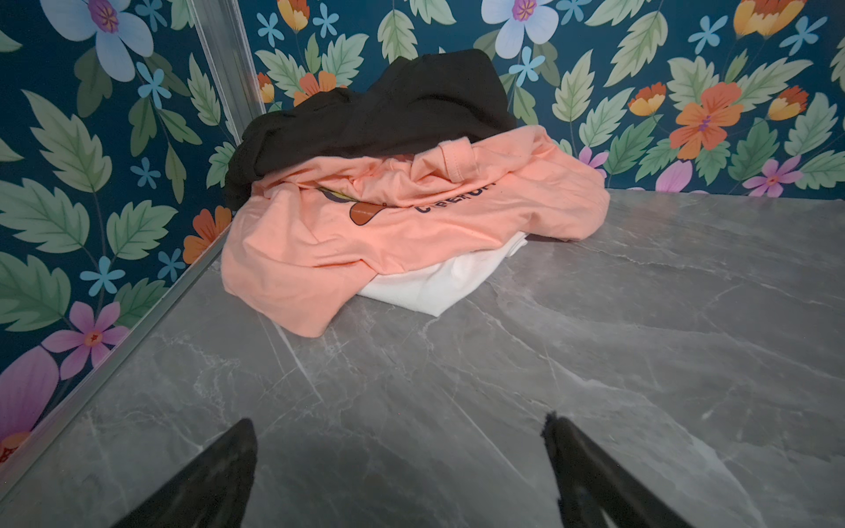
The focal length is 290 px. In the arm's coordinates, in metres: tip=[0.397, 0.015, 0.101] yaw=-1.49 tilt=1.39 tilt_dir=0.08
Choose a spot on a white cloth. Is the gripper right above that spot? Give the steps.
White cloth: pixel (427, 290)
Going straight down, the gripper lands at: (406, 520)
Offset right in the picture ~ 0.017 m
Offset up in the picture ~ 0.134 m
Picture right, in the arm's axes = (cos(yaw), sin(yaw)) = (cos(-1.49), sin(-1.49)) = (0.081, -0.997)
Picture up, in the arm's axes = (-sin(yaw), cos(yaw)) = (0.997, 0.081)
Move = offset right * picture right + offset up * picture up = 0.017 * (0.081, -0.997) + 0.134 * (0.997, 0.081) = (0.135, -0.006) m
Target = tip + move = (0.397, 0.015) + (0.135, -0.006) = (0.532, 0.009) m
Length of the move = sqrt(0.135**2 + (-0.006)**2) = 0.135 m
Lined up (within 0.02 m)? 0.135 >= 0.02, so no
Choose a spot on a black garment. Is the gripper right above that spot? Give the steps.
Black garment: pixel (438, 97)
Going straight down, the gripper lands at: (406, 520)
Offset right in the picture ~ 0.033 m
Offset up in the picture ~ 0.278 m
Picture right, in the arm's axes = (cos(yaw), sin(yaw)) = (cos(-1.49), sin(-1.49)) = (0.081, -0.997)
Picture up, in the arm's axes = (-sin(yaw), cos(yaw)) = (0.997, 0.081)
Move = offset right * picture right + offset up * picture up = 0.033 * (0.081, -0.997) + 0.278 * (0.997, 0.081) = (0.280, -0.010) m
Target = tip + move = (0.397, 0.015) + (0.280, -0.010) = (0.677, 0.005) m
Length of the move = sqrt(0.280**2 + (-0.010)**2) = 0.280 m
Lined up (within 0.02 m)? 0.280 >= 0.02, so no
